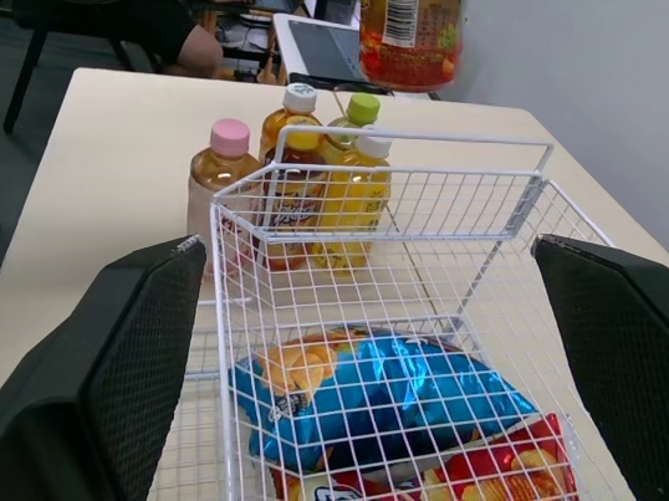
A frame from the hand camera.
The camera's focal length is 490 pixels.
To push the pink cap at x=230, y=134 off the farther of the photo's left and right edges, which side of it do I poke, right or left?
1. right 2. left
2

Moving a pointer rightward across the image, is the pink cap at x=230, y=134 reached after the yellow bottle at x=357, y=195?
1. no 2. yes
1

